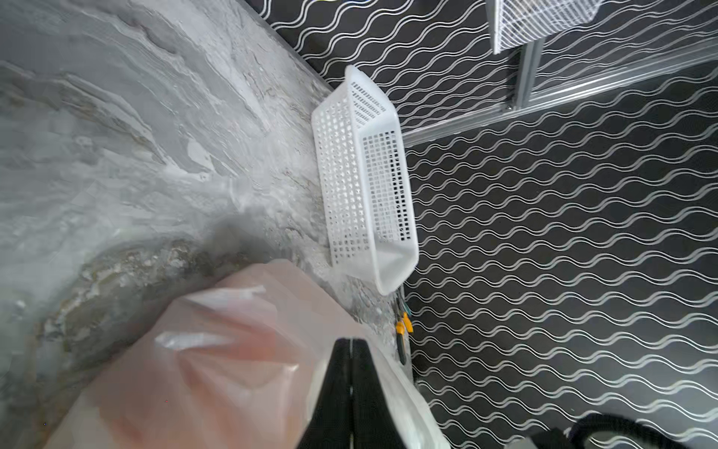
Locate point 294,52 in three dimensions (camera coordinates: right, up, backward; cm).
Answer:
(-10.4, 26.6, -44.4)

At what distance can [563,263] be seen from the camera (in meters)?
0.640

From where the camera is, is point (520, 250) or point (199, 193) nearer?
point (199, 193)

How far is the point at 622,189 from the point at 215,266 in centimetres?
87.9

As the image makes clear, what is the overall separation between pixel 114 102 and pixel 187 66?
0.086 metres

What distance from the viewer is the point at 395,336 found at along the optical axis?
2.221 feet

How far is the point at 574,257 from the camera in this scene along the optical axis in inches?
24.86

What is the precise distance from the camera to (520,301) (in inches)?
26.54

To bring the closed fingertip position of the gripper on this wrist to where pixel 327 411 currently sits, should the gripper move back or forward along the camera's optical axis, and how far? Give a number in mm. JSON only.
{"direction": "back", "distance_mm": 33}

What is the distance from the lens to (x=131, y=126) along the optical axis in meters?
0.214

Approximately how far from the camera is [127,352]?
182mm

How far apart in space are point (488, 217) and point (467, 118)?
29.7 centimetres

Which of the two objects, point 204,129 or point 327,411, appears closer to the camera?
point 327,411

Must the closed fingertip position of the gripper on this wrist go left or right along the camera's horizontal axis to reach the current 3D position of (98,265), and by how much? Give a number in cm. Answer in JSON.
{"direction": "left", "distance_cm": 18.9}

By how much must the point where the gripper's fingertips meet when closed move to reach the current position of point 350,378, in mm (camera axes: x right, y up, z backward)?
(-1, 5, 22)

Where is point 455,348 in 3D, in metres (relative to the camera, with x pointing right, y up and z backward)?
(0.302, -0.375, -0.738)

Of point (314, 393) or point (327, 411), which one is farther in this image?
point (314, 393)

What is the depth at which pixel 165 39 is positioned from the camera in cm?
24.9

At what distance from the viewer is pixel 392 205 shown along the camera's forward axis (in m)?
0.606

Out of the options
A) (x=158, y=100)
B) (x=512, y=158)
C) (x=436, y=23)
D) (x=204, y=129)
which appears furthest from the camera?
(x=512, y=158)

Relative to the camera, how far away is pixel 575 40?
1.781 feet

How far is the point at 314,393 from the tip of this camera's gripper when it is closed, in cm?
12.0

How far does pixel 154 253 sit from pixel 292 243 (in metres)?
0.174

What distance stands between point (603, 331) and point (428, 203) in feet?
1.665

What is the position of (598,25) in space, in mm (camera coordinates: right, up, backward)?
(498, 355, -508)

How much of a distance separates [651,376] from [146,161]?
95.9 cm

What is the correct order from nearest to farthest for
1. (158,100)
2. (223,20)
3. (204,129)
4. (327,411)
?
1. (327,411)
2. (158,100)
3. (204,129)
4. (223,20)
